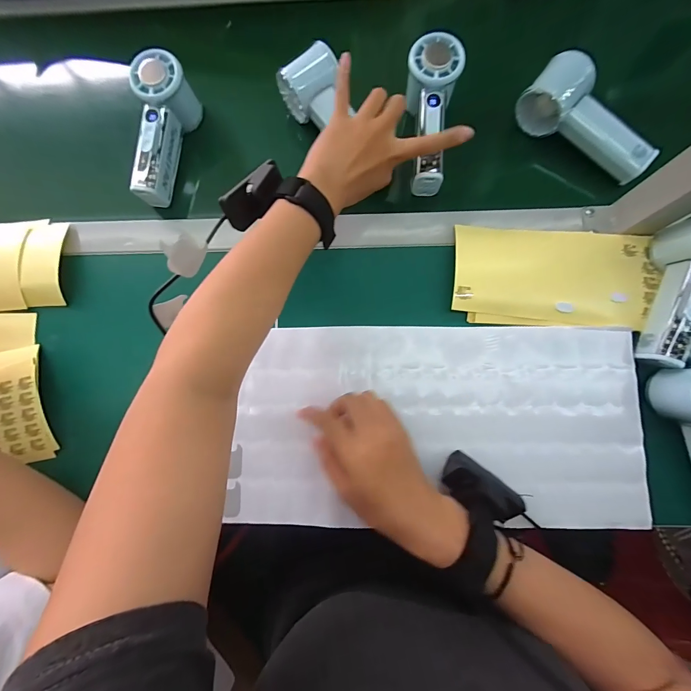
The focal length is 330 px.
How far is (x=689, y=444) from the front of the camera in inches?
12.70

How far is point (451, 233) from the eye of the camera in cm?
37.1

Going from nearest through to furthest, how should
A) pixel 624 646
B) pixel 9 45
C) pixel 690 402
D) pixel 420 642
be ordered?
1. pixel 420 642
2. pixel 624 646
3. pixel 690 402
4. pixel 9 45

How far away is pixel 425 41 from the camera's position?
34.7 cm

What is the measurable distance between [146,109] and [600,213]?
1.736 ft

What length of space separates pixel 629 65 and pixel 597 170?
353 millimetres

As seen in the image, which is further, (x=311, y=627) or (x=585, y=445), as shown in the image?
(x=585, y=445)

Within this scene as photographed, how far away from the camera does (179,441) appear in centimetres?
19.2

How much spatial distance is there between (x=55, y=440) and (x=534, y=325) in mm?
528

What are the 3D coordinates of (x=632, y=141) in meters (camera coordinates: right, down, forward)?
(0.308, -0.219, 0.353)

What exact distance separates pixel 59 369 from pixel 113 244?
160 millimetres

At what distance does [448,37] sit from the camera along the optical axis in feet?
1.130

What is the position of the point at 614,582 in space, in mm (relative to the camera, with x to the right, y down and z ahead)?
(531, 469, 650)

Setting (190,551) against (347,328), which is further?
(347,328)

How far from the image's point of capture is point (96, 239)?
0.398 m

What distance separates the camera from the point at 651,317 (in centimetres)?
33.8

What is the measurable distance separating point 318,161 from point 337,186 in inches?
1.06

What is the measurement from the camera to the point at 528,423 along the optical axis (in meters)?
0.332

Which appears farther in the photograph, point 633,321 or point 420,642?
point 633,321

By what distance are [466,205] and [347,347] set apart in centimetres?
67.7

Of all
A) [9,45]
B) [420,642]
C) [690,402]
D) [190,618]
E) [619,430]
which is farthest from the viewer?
[9,45]

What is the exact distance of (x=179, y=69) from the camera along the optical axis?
35.5cm

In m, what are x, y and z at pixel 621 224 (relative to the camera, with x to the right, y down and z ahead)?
(0.299, -0.132, 0.356)
